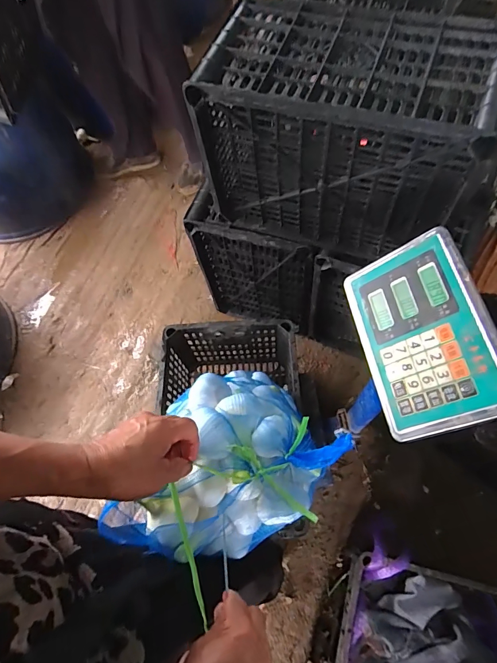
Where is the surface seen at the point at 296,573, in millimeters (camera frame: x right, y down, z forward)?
(125, 620, 916)

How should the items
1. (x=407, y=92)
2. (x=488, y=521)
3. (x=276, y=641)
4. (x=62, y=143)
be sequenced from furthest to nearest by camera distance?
(x=62, y=143)
(x=488, y=521)
(x=276, y=641)
(x=407, y=92)

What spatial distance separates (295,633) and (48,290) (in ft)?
4.194

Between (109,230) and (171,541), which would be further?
(109,230)

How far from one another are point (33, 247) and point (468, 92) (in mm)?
1422

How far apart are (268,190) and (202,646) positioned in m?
0.676

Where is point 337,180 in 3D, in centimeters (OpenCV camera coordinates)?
(14.7, -24.7, 61.9)

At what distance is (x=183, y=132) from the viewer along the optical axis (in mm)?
1614

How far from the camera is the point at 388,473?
1.046 meters

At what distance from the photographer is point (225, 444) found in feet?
1.295

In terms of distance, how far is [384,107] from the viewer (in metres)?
0.515

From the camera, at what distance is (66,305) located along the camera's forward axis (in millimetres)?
1289

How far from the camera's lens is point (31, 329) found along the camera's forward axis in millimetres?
1263

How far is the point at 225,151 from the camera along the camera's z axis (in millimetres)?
692

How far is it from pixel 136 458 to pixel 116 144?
5.581ft

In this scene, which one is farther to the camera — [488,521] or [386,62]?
[488,521]

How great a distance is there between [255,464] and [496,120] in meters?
0.511

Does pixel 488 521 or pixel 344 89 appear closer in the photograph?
pixel 344 89

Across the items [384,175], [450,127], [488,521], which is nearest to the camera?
[450,127]

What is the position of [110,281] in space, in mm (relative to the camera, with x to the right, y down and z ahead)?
(-486, -173, 1336)

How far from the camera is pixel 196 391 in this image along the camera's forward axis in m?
0.472

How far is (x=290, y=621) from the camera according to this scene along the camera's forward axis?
88.1 cm

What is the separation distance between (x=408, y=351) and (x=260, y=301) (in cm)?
67.3
